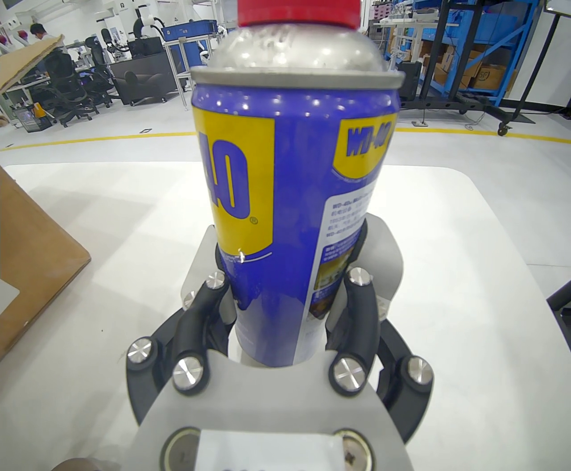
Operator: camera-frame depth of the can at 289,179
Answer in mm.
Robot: The camera is separated from the can at 289,179 by 55mm.
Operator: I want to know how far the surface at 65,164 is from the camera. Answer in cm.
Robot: From the lens, the surface at 65,164 is about 43.6cm away.
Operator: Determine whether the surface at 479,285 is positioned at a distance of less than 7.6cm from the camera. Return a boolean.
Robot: False
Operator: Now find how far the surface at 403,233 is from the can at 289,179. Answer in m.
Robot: From the can at 289,179 to the surface at 403,233 it is 0.213m.
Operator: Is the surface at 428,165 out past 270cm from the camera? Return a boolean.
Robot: False
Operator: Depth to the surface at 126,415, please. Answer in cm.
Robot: From where the picture was taken, the surface at 126,415 is about 13.9cm away.
